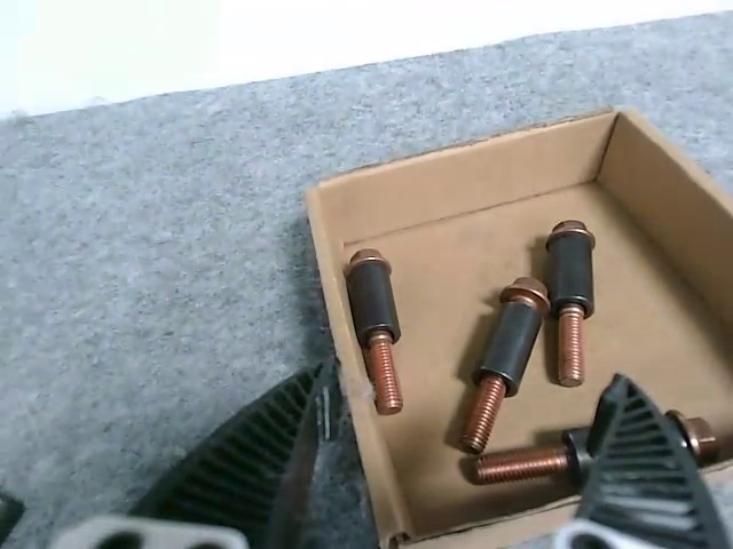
Give me the depth of point (x=613, y=76). (Unit: inches) Tell me briefly. Somewhere near 13.1 in.
From the camera, how far is point (x=32, y=511), in inches? Answer in a sentence. I'd estimate 7.5 in.
Less than 5.8 in between the lens and point (x=291, y=335)? (Y/N) N
How far is point (x=613, y=76) to point (x=291, y=335), in inches? Tell me briefly. 10.5 in
For this image, determine the depth of point (x=566, y=315). (Unit: inches) Answer in a sentence. That's 8.0 in.
What's the depth of point (x=482, y=240) in this frame, in inches? Answer in a sentence. I'd estimate 9.8 in.
